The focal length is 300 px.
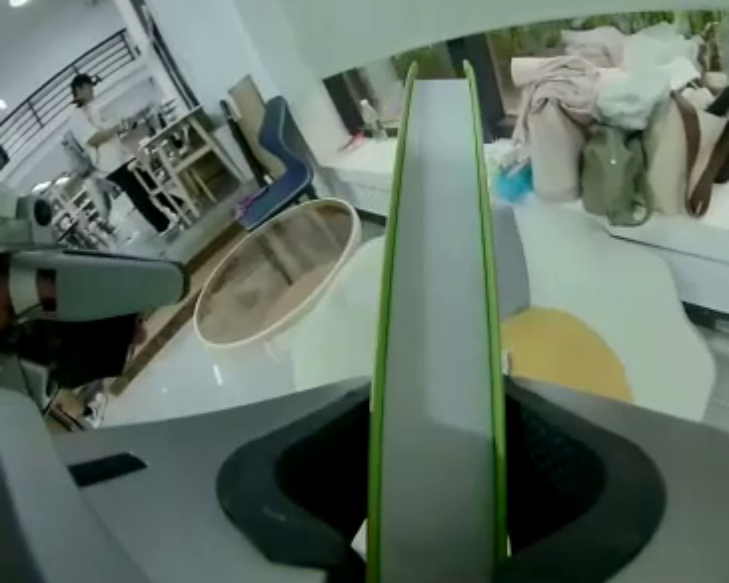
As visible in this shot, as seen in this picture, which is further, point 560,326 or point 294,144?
point 294,144

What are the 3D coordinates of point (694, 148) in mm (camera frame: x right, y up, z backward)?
(543, 216, -274)

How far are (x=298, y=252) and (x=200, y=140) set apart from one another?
1977mm

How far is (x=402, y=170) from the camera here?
0.343ft

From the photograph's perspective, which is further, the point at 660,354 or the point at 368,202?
the point at 368,202

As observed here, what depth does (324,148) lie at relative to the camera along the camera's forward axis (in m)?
1.568

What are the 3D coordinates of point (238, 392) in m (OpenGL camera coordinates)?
(-0.572, -0.461, -1.387)

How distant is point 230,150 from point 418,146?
2854 millimetres

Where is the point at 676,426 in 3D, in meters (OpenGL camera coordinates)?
(0.067, -0.036, -0.045)

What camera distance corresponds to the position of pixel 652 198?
15.24 inches

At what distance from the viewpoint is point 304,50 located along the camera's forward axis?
1.240 m

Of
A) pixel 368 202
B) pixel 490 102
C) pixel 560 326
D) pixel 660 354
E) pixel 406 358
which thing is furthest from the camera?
pixel 368 202

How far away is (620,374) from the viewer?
0.461 m

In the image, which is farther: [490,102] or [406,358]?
[490,102]

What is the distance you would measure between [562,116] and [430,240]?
654 mm

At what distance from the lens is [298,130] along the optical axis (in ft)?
4.339

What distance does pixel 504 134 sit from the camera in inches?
34.66

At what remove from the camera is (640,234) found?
48.0 centimetres

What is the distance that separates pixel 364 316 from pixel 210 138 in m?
2.462

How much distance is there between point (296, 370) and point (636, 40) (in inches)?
52.98

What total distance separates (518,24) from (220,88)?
91.94 inches

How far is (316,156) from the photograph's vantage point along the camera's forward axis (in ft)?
5.140

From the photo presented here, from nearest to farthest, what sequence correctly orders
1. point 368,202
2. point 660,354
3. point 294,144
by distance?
point 660,354 → point 294,144 → point 368,202
